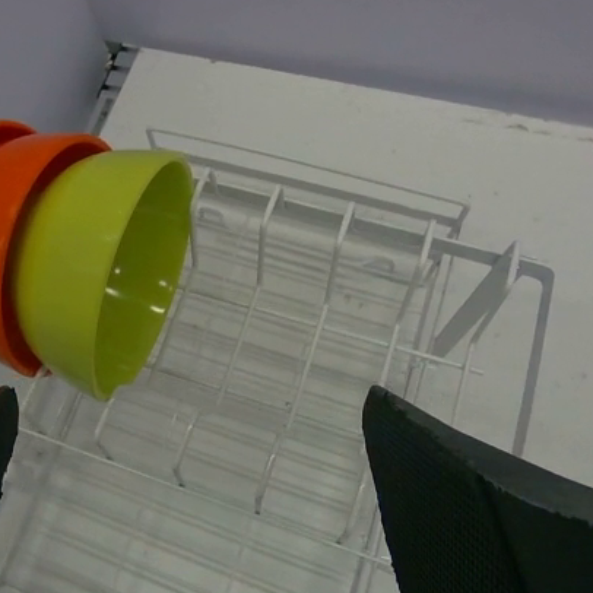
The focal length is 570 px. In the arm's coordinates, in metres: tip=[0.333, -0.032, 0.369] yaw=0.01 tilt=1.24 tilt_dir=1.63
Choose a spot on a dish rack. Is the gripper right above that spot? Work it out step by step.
Dish rack: pixel (187, 532)
Going straight down, the gripper lands at: (255, 526)
Error right in the image ≈ -0.058 m
Error up in the image ≈ -0.004 m
Image right, in the arm's axes = (cos(yaw), sin(yaw)) = (cos(0.01), sin(0.01)) = (1.000, 0.010)
Image up, in the arm's axes = (-sin(yaw), cos(yaw)) = (-0.010, 1.000)
Move = error right × image right + error up × image up = -0.058 × (1.000, 0.010) + (-0.004) × (-0.010, 1.000) = (-0.058, -0.005) m
New position = tip + move = (0.333, -0.032) + (-0.058, -0.005) = (0.275, -0.037) m
Distance to move = √((-0.058)² + (-0.005)²) = 0.058 m
Lined up (within 0.02 m)? 0.058 ≥ 0.02, so no
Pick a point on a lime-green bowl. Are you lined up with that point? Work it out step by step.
Lime-green bowl: pixel (104, 240)
Going straight down, the gripper lands at: (255, 526)
Error right in the image ≈ -0.033 m
Error up in the image ≈ 0.072 m
Image right, in the arm's axes = (cos(yaw), sin(yaw)) = (cos(0.01), sin(0.01)) = (1.000, 0.010)
Image up, in the arm's axes = (-sin(yaw), cos(yaw)) = (-0.010, 1.000)
Move = error right × image right + error up × image up = -0.033 × (1.000, 0.010) + 0.072 × (-0.010, 1.000) = (-0.034, 0.072) m
New position = tip + move = (0.333, -0.032) + (-0.034, 0.072) = (0.299, 0.040) m
Distance to move = √((-0.034)² + 0.072²) = 0.080 m
Lined up (within 0.02 m)? 0.080 ≥ 0.02, so no
